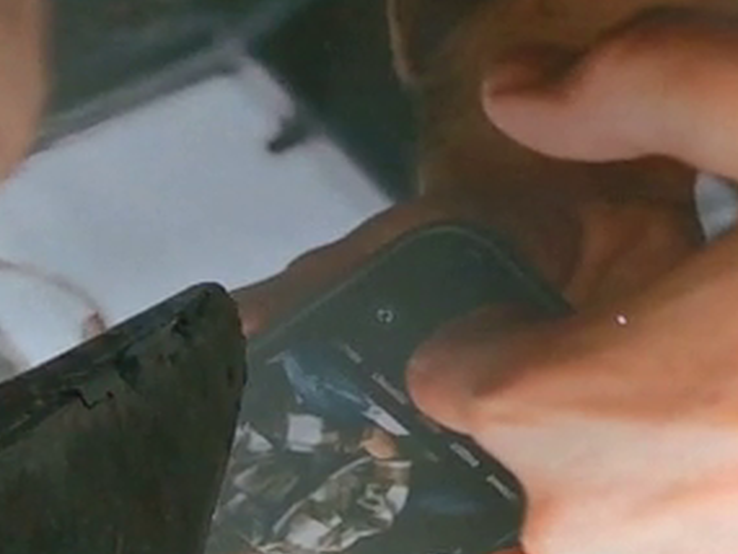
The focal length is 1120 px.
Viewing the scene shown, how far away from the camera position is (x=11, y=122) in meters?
0.176

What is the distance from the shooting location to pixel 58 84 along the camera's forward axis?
171 millimetres

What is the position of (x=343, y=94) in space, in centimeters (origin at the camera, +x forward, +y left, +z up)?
(16.9, 0.3, 2.7)

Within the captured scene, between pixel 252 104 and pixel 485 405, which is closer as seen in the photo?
pixel 252 104

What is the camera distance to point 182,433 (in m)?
0.135

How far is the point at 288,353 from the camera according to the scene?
0.652ft

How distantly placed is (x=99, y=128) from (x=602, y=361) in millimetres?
91

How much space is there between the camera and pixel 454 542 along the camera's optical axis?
225 millimetres

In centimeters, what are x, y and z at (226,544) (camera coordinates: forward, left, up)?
(22.6, 2.5, -5.0)

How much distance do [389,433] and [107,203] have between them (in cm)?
6.5

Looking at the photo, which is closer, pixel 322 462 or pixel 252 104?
pixel 252 104

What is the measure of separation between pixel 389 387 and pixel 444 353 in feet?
0.039

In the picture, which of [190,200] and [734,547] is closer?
[190,200]

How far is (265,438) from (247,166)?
0.056 metres

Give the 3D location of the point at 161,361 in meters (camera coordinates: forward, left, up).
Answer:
(0.128, 0.021, -0.009)

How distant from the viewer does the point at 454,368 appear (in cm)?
19.9

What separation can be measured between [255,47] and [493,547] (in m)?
0.113

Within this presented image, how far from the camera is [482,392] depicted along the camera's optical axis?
20.2 centimetres

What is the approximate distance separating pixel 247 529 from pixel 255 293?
55 mm

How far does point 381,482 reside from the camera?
8.50 inches

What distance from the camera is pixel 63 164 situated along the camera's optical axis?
17.9 centimetres
